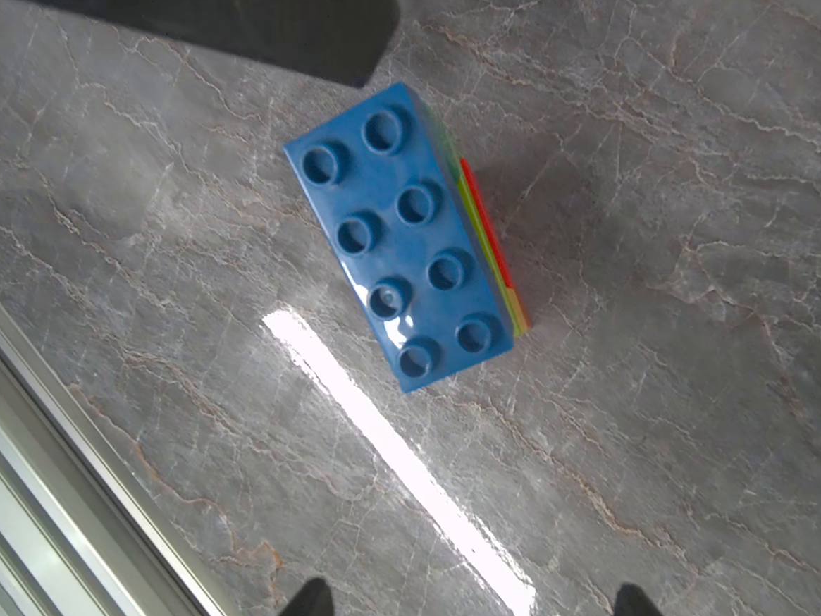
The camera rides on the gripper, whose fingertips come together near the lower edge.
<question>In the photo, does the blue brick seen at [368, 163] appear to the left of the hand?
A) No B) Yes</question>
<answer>B) Yes</answer>
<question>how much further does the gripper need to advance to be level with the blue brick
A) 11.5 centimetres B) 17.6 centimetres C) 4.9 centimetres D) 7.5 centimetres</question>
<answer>C) 4.9 centimetres</answer>
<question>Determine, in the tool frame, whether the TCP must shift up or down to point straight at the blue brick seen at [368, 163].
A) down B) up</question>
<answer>B) up</answer>
